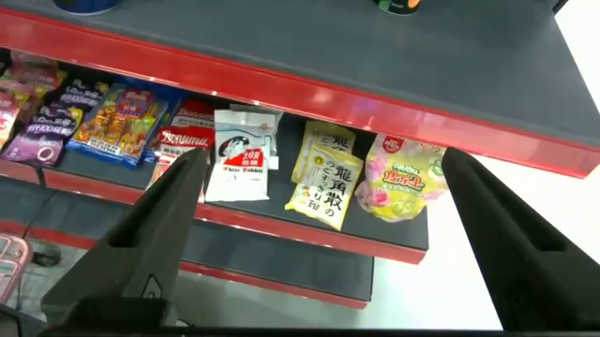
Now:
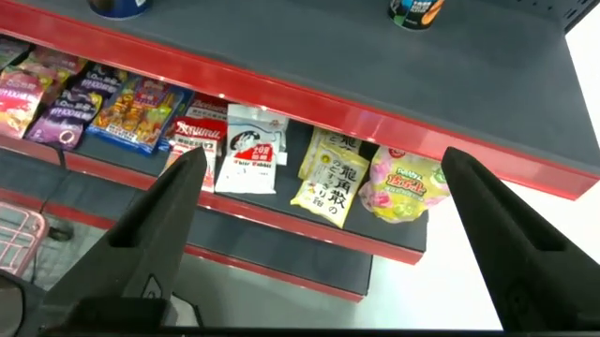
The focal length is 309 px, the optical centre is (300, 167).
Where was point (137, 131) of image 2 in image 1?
[120, 143]
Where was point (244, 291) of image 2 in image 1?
[243, 306]
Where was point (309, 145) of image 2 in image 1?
[301, 148]
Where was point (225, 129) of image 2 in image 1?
[213, 136]
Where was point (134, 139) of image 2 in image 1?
[118, 151]
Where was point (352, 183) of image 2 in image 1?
[348, 183]
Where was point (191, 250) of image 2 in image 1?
[187, 266]
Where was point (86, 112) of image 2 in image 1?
[66, 127]
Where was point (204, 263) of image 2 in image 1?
[201, 280]
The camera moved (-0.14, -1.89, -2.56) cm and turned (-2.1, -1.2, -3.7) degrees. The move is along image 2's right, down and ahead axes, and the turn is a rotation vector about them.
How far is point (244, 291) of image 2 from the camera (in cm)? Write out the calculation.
Match in image 1: (243, 306)
Lens distortion: small
Corrected for the turn = (243, 306) rotated by (2.1, 1.2, 3.7) degrees = (242, 288)
Parallax in y = 288 − 291 = -3 px, too small to triangulate
Depth by eye ≈ 110.4 cm
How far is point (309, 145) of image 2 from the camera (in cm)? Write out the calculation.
Match in image 1: (301, 148)
Lens distortion: small
Corrected for the turn = (301, 148) rotated by (2.1, 1.2, 3.7) degrees = (309, 137)
Parallax in y = 137 − 145 = -8 px, too small to triangulate
Depth by eye ≈ 79.5 cm
